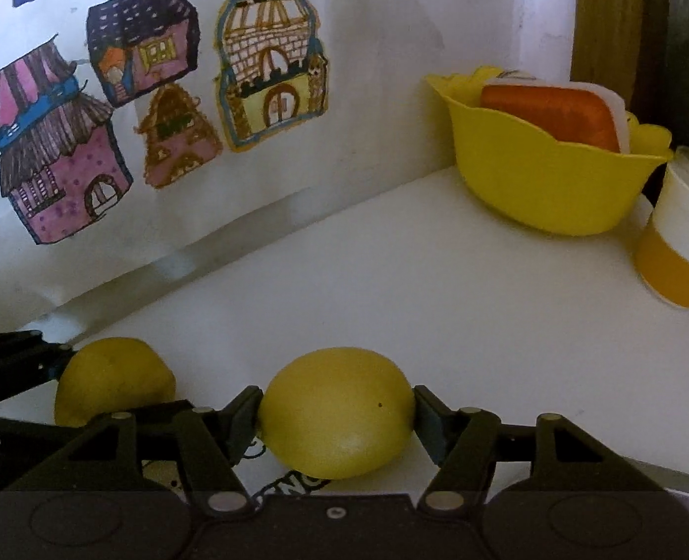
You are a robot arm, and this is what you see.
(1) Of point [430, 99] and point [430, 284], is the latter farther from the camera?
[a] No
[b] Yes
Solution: [a] No
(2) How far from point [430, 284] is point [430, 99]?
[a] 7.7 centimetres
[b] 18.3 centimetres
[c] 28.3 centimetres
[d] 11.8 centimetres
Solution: [b] 18.3 centimetres
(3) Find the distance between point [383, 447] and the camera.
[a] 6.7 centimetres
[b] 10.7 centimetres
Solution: [b] 10.7 centimetres
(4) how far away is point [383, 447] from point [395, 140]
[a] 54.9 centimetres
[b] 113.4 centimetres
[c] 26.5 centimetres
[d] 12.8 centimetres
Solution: [c] 26.5 centimetres
